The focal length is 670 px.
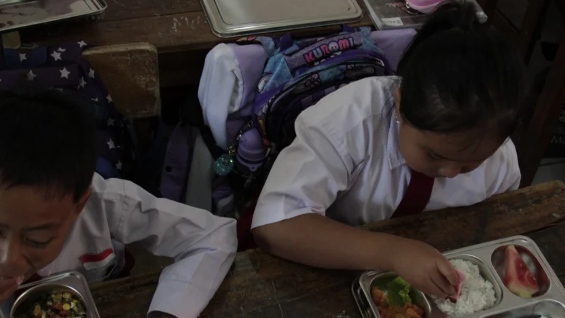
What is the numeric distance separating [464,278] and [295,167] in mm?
401

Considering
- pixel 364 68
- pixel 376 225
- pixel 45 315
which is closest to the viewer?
pixel 45 315

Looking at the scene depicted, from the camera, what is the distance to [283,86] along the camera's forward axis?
169 cm

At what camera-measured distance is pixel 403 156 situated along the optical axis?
142 centimetres

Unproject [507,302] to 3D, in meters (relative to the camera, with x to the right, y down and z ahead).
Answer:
(0.43, 0.27, 1.26)

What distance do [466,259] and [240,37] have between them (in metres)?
0.88

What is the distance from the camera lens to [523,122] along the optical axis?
2814 millimetres

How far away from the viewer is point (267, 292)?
1260mm

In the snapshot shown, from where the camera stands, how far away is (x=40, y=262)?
112cm

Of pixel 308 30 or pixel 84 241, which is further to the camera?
pixel 308 30

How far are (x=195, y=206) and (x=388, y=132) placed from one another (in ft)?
2.44

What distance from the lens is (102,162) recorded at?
5.48ft

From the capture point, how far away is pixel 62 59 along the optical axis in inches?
63.2

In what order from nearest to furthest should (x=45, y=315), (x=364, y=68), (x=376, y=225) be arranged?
(x=45, y=315) → (x=376, y=225) → (x=364, y=68)

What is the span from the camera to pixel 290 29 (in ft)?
6.15

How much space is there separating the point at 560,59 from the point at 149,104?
145 centimetres

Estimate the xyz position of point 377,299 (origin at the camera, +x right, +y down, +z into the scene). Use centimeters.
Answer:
(18, 27, 127)

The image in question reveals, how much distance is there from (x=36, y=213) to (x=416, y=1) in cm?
137

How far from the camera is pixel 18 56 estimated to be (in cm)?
160

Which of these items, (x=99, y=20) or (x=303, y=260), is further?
(x=99, y=20)

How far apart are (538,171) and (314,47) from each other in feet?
5.12

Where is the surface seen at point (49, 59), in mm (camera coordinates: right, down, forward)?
(-555, -237, 1619)

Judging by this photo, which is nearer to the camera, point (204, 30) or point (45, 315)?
point (45, 315)
